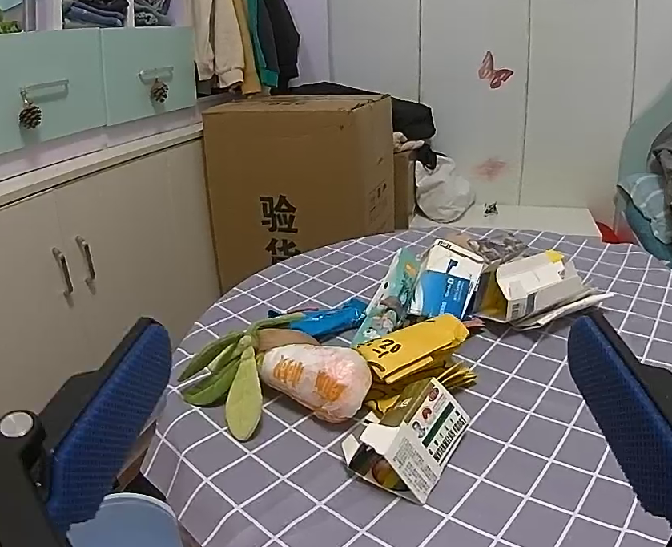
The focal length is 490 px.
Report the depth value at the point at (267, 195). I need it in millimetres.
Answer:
Looks like 1254 mm.
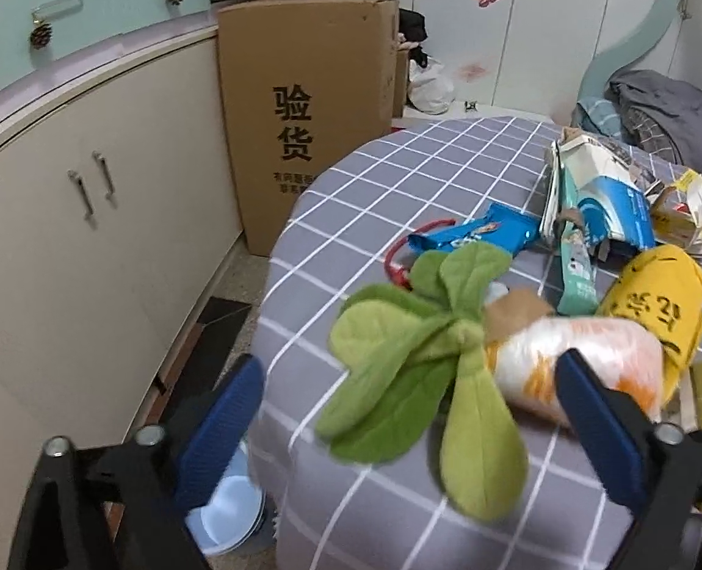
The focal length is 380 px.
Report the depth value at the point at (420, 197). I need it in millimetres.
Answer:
Looks like 282 mm.
